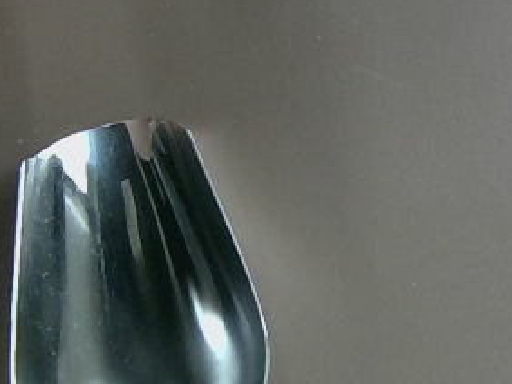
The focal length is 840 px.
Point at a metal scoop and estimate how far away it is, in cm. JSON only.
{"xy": [136, 321], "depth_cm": 33.5}
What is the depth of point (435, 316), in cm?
35.2
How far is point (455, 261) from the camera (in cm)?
35.3
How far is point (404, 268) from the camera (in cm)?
35.3
